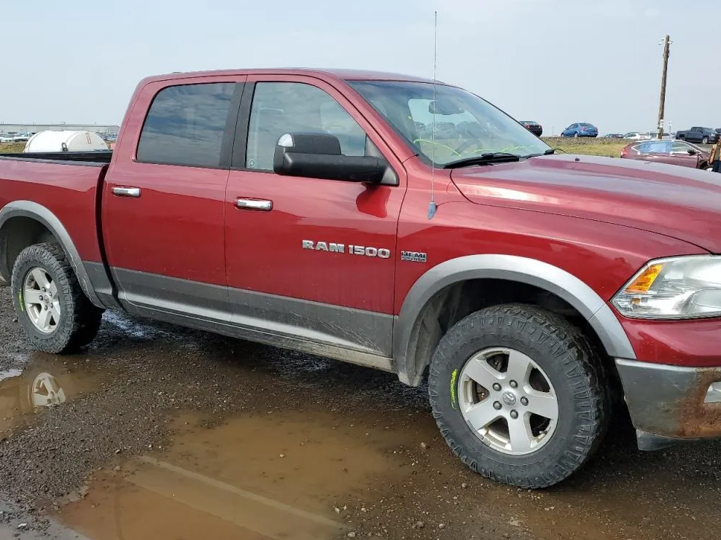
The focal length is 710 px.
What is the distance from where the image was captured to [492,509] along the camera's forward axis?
3131 mm

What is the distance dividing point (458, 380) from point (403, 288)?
52cm

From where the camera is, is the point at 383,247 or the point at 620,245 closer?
the point at 620,245

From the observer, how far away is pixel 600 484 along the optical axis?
3336 mm

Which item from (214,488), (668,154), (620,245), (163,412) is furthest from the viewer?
(668,154)

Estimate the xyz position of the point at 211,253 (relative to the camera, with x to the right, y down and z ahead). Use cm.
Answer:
(-87, -10, 422)

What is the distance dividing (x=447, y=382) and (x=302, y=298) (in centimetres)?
96

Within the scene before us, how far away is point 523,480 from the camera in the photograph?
3217mm

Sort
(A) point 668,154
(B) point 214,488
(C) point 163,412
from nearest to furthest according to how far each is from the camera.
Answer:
(B) point 214,488, (C) point 163,412, (A) point 668,154

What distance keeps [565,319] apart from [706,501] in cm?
104

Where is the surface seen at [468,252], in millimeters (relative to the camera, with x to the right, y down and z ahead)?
(494, -80, 3240)

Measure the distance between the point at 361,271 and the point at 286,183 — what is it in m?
0.68

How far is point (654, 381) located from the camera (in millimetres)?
2819

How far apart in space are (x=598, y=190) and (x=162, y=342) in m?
3.83

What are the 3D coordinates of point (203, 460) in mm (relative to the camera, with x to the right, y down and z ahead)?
(-798, 970, 3671)

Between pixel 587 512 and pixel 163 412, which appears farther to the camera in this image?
pixel 163 412

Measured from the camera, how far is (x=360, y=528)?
3001 millimetres

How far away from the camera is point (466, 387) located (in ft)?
11.1

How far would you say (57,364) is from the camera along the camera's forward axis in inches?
205

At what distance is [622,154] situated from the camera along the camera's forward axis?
2538 cm

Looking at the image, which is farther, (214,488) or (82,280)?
(82,280)

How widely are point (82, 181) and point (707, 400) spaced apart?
157 inches

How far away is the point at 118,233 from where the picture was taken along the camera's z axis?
4.68 meters
